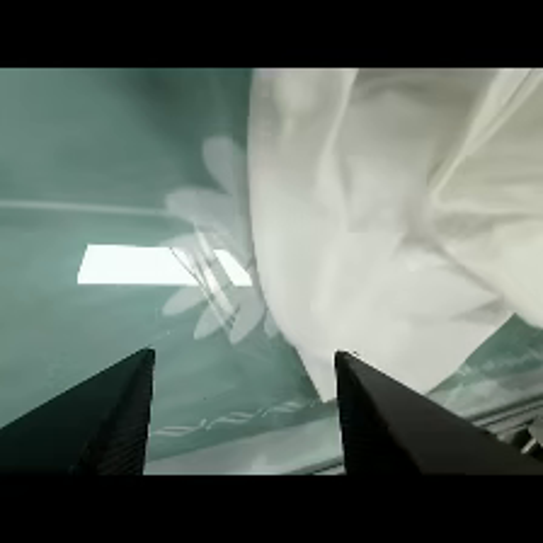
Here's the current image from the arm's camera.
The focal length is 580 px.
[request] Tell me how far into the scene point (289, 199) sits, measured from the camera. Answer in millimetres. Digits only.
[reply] 217
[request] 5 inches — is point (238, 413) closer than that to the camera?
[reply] No
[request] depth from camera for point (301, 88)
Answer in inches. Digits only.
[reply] 7.6
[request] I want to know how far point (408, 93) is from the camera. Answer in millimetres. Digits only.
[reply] 222
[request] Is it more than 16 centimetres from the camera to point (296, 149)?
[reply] Yes
